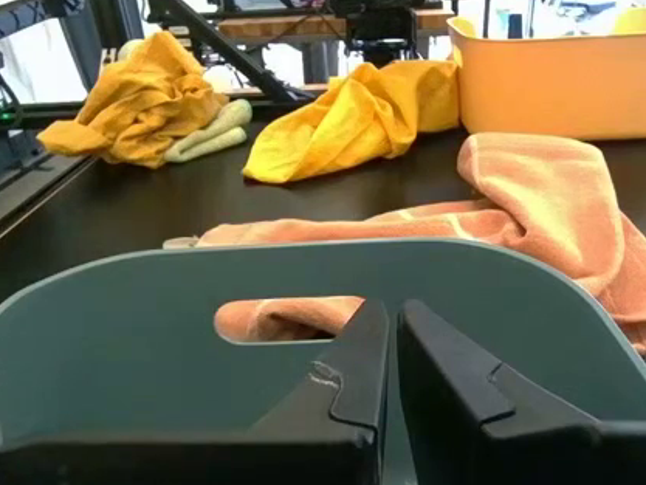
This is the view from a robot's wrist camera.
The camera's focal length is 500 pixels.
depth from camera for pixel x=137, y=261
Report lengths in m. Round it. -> 0.19
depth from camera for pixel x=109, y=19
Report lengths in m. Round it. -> 0.69
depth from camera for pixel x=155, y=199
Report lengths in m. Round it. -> 0.52
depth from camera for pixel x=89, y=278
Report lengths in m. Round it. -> 0.18
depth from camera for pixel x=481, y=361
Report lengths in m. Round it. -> 0.07
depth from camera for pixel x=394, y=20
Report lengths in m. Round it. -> 0.64
